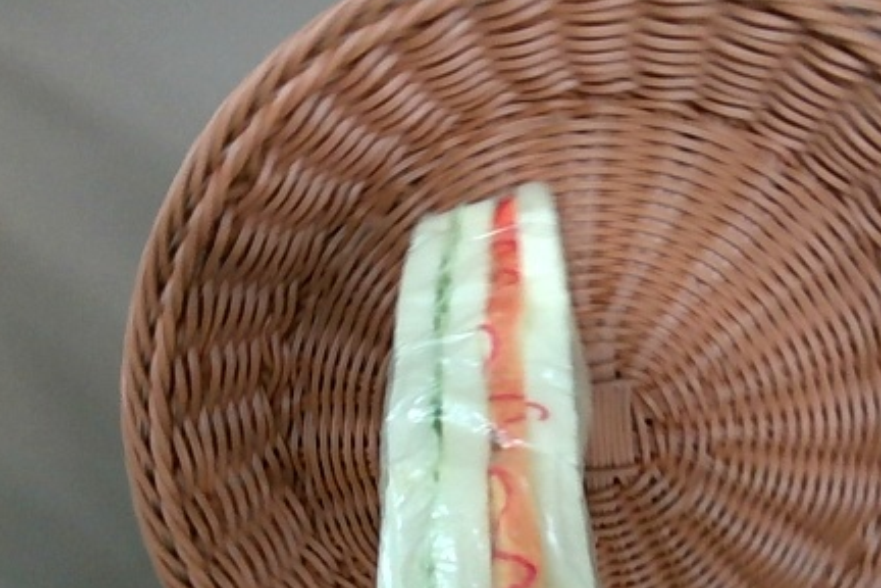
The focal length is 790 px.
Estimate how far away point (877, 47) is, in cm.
20.7
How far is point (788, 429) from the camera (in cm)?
27.3
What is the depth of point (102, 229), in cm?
28.7
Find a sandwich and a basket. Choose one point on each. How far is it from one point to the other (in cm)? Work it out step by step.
Sandwich: pixel (484, 444), depth ≈ 19.6 cm
Basket: pixel (837, 288), depth ≈ 26.4 cm
Offset in the image plane ≈ 12.5 cm
Depth offset = 26.4 − 19.6 = 6.8 cm
Straight-line distance = √(offset in the image plane² + depth offset²) = √(12.5² + 6.8²) = 14.2 cm
